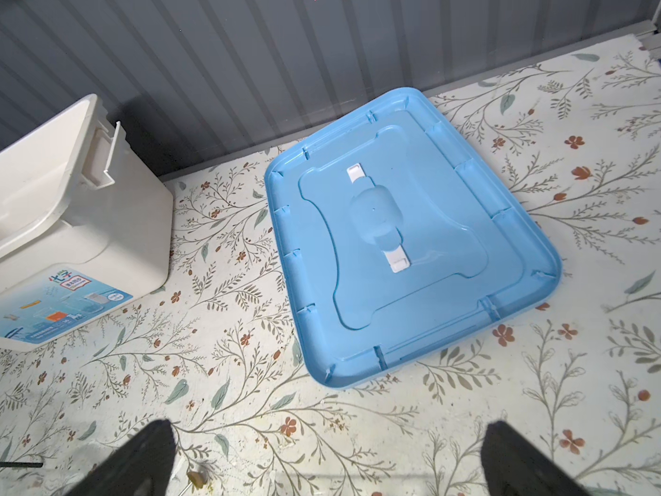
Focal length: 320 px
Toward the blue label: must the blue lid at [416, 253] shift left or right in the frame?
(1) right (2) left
2
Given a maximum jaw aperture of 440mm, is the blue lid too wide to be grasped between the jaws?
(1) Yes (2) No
2
